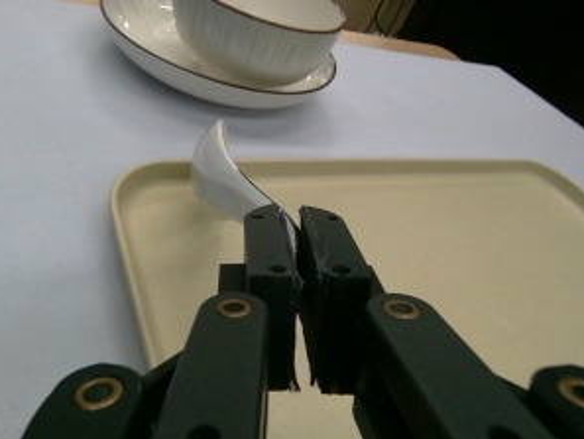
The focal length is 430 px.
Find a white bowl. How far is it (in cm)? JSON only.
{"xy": [258, 40], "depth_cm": 24.6}
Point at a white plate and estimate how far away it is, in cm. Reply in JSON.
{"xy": [142, 22], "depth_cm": 32.9}
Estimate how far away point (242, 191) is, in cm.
16.0
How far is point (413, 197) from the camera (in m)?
0.29
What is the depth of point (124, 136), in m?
0.25
